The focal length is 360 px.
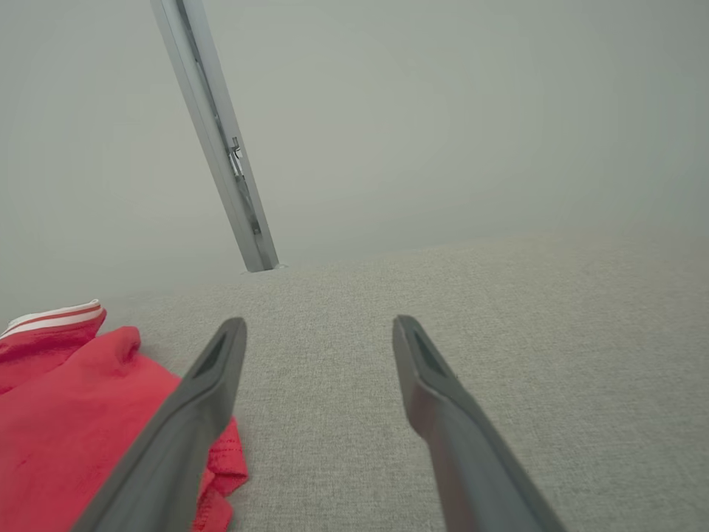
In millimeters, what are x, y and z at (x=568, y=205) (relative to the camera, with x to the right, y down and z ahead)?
(381, -106, 704)

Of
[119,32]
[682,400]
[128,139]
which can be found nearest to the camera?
[682,400]

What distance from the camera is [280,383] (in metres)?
0.254

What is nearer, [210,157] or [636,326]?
[636,326]

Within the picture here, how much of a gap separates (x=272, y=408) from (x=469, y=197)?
1.903ft

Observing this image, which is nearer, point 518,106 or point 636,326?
point 636,326

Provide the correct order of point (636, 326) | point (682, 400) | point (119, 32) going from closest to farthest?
point (682, 400) < point (636, 326) < point (119, 32)

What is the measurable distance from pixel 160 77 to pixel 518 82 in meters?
0.585

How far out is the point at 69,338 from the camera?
27.3 centimetres

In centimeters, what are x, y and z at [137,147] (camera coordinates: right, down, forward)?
(-40.5, -22.3, 65.7)

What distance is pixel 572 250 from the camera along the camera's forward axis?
390 millimetres

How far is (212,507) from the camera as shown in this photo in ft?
0.543

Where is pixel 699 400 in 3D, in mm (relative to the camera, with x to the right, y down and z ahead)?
(189, 74, 207)

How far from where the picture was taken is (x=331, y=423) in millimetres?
218

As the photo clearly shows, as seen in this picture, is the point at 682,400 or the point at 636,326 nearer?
the point at 682,400

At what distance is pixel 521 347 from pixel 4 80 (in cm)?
90.9

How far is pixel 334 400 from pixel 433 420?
17.1 centimetres

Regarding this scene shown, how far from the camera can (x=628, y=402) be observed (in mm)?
211

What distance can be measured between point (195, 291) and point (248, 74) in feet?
1.305

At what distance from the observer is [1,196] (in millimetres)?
693

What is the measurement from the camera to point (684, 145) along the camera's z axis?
651 mm

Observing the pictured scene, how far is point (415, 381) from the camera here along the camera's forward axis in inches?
3.22

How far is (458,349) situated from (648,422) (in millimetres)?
108
